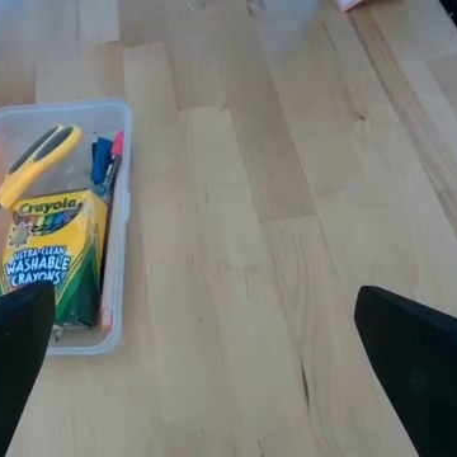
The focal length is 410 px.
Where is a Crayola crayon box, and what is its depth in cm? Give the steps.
Position in the image: (53, 249)
Opposite edges: (4, 250), (102, 261)
Apparent span = √((102 − 4)² + (261 − 250)²) = 99 px
Actual span ≈ 7.4 cm
Distance = focal length × actual span ÷ apparent span = 410 × 7.4 ÷ 99 = 30.6 cm
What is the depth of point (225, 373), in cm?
28.2
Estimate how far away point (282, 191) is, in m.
0.34
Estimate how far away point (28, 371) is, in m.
0.09
